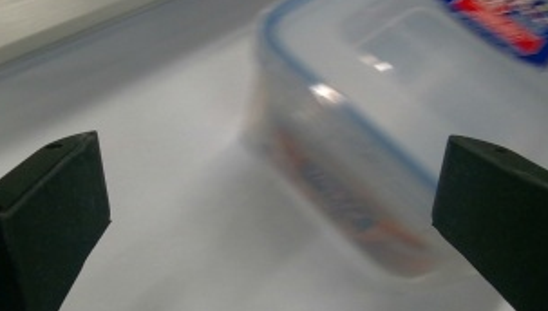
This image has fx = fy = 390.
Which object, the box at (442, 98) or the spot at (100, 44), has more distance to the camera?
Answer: The spot at (100, 44).
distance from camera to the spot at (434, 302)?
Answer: 17.7 cm.
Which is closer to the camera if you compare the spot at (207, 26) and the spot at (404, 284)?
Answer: The spot at (404, 284).
